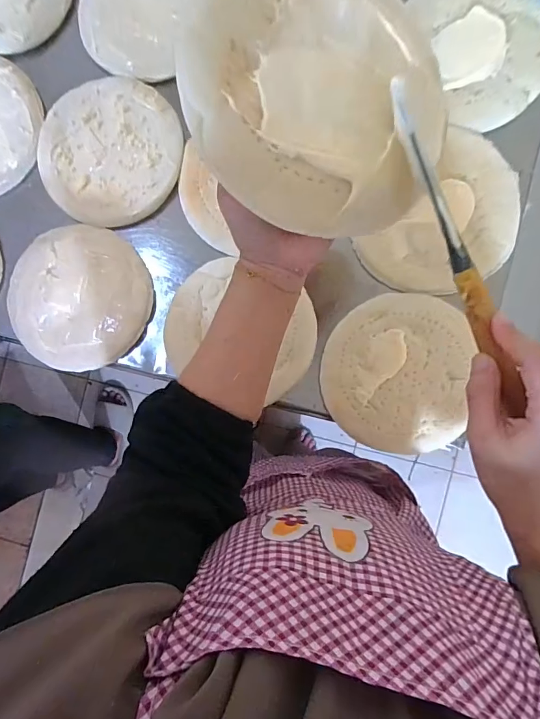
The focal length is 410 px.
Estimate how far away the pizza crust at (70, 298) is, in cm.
57.1
